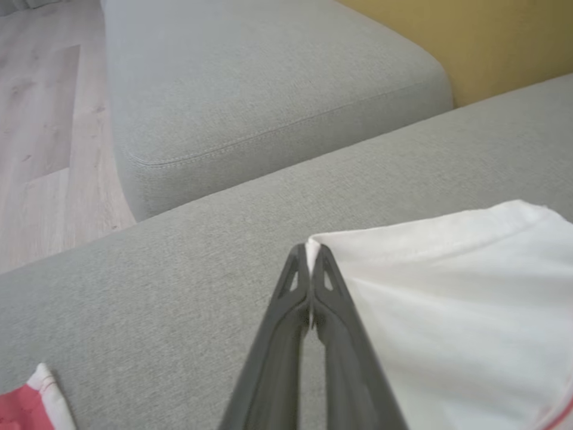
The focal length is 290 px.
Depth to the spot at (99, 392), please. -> 6.8 in
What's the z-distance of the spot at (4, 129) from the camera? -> 46.9 in
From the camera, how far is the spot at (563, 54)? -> 17.7 in
